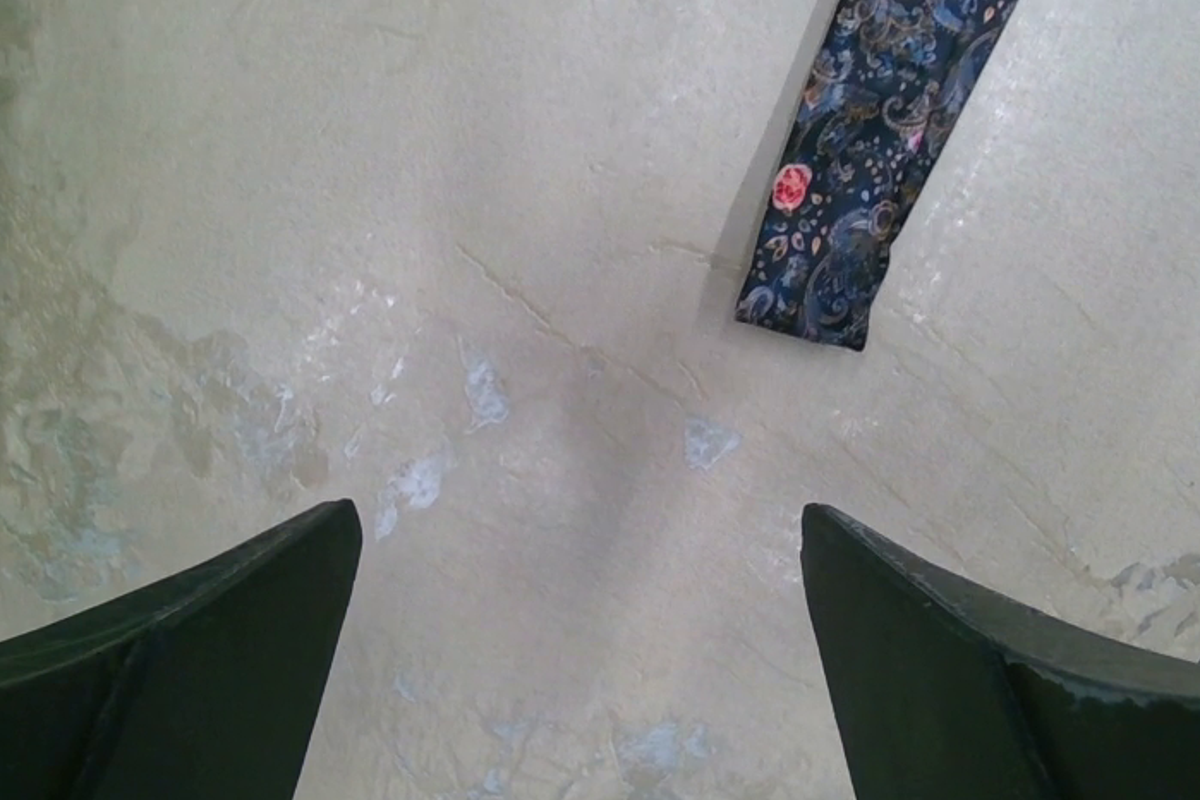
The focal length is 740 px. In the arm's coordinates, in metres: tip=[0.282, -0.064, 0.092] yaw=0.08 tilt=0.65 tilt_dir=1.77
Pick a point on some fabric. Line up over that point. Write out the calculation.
Fabric: at (915, 30)
Spot straight below the gripper: (611, 425)
Offset right in the image ≈ 0.080 m
Offset up in the image ≈ 0.112 m
Image right, in the arm's axes = (cos(yaw), sin(yaw)) = (cos(0.08), sin(0.08)) = (0.997, 0.080)
Image up, in the arm's axes = (-sin(yaw), cos(yaw)) = (-0.080, 0.997)
Move = offset right · image right + offset up · image up = 0.080 · (0.997, 0.080) + 0.112 · (-0.080, 0.997) = (0.071, 0.118) m
Goal = tip + move = (0.282, -0.064) + (0.071, 0.118) = (0.353, 0.054) m
Distance to move = √(0.071² + 0.118²) = 0.138 m
Lined up already (within 0.02 m)? 0.138 ≥ 0.02, so no
